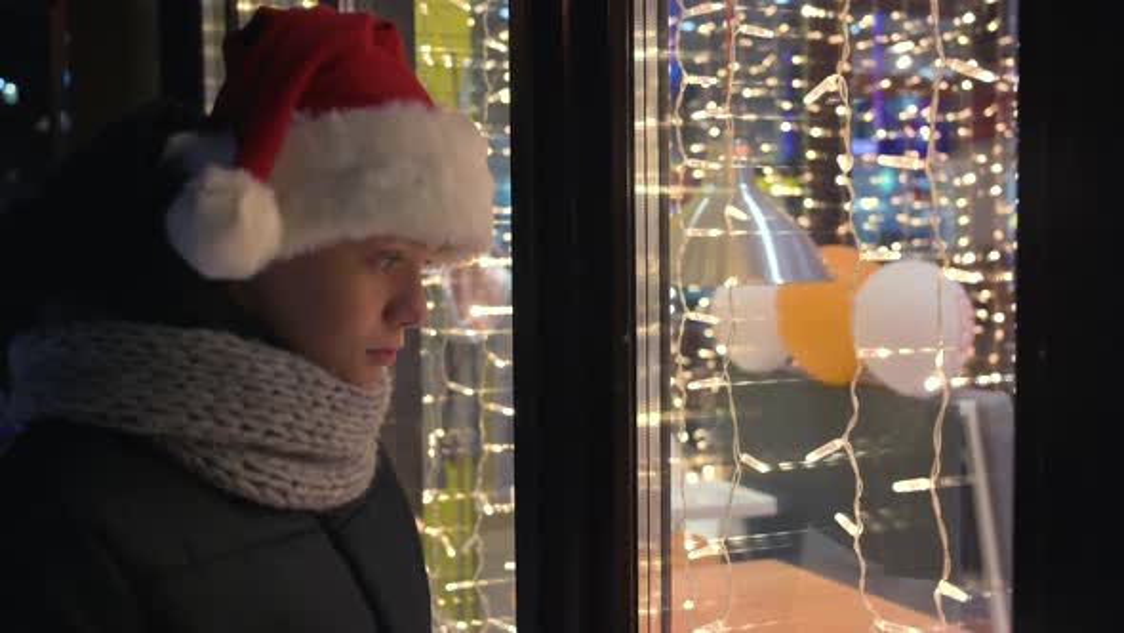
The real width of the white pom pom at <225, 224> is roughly 9 cm.
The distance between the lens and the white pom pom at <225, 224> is 132 cm.
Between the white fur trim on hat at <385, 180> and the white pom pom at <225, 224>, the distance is 15 cm.
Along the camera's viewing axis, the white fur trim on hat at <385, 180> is 140 cm out.
